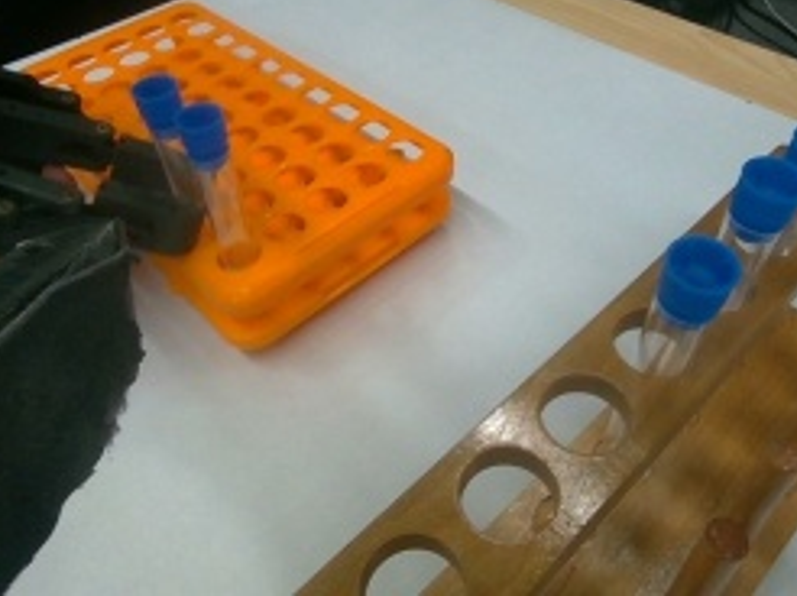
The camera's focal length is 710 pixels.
Q1. Estimate the distance from the camera to the orange rack at pixel 345,176.
1: 177 millimeters 2: 311 millimeters
A1. 2

Q2. Estimate the distance from the camera to the blue-capped test tube at pixel 202,118.
1: 124 millimeters 2: 866 millimeters 3: 453 millimeters 4: 237 millimeters
A2. 4

Q3. Estimate the distance from the camera to the blue cap at pixel 704,270.
1: 162 millimeters 2: 82 millimeters
A3. 1

Q4. Let's figure out how wide the blue cap at pixel 704,270 is.
A4. 15 millimeters.

